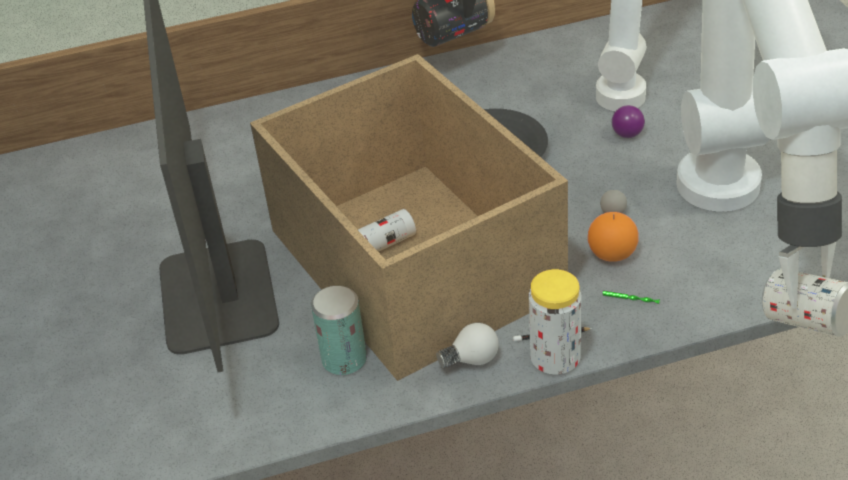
Operator: Tell me the distance between the jar near (555, 321) and the monitor near (199, 225). (Unit: meters) Round it.
Robot: Looks like 0.5 meters.
Operator: How far is the surface at (399, 135) to the can near (339, 330)? (Unit: meters) Round it.
Robot: It's about 0.5 meters.
Operator: Guess how far the surface at (505, 222) is from the lens. (Unit: meters) Round it.
Robot: Maybe 1.7 meters.
Operator: In the actual world, the surface at (84, 94) is how far from the surface at (563, 422)? (Unit: meters) Round it.
Robot: Estimated: 1.3 meters.
